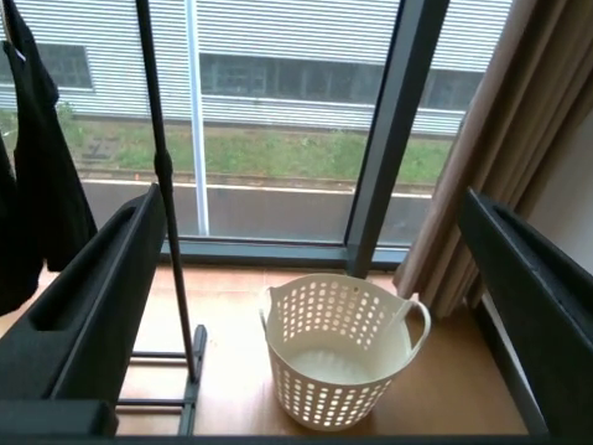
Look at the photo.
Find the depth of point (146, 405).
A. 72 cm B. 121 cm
B
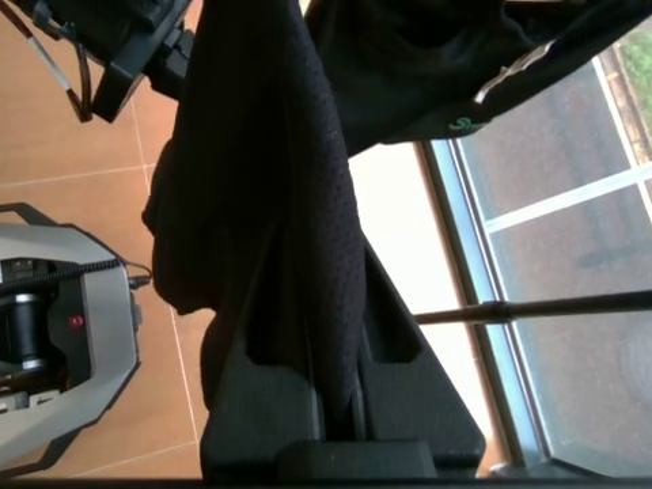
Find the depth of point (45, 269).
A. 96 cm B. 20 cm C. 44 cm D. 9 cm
A
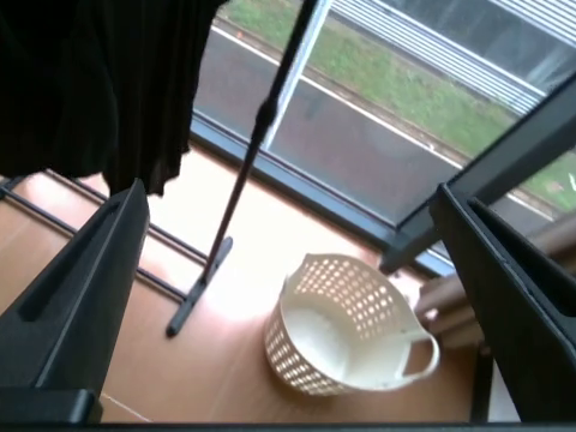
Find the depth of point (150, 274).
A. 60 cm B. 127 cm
B
